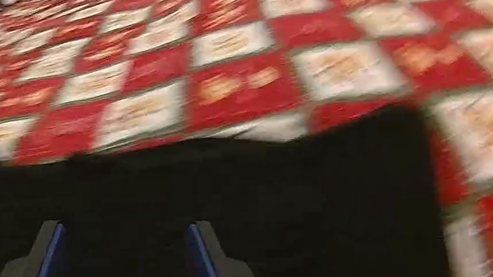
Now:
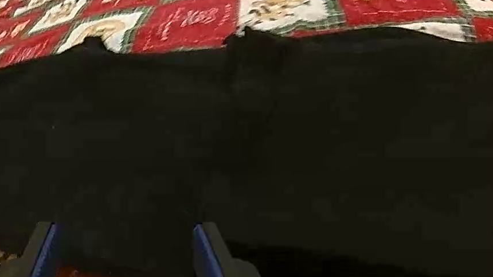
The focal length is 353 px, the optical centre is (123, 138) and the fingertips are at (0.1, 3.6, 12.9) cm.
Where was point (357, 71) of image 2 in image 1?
[166, 184]
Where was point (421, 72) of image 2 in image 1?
[226, 180]
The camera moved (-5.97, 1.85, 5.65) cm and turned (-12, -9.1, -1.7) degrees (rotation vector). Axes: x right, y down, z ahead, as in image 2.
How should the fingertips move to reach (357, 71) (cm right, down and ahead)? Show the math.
In image 1: (166, 184)
Lens distortion: too large to triangulate
Depth: about 14.9 cm
Right of the camera: about 11.9 cm
Down from the camera: about -3.4 cm
From the fingertips = (right, down, depth) - fingertips = (11.9, -3.4, 14.9) - (0.1, 3.6, 12.9) = (11.8, -7.0, 2.0) cm
Between the fingers? no
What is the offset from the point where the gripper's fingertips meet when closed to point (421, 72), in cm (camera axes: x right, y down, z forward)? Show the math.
In image 1: (226, 180)
Lens distortion: too large to triangulate
Depth: about 12.7 cm
Right of the camera: about 15.0 cm
Down from the camera: about -3.3 cm
From the fingertips = (right, down, depth) - fingertips = (15.0, -3.3, 12.7) - (0.1, 3.6, 12.9) = (14.9, -6.9, -0.2) cm
Between the fingers? no
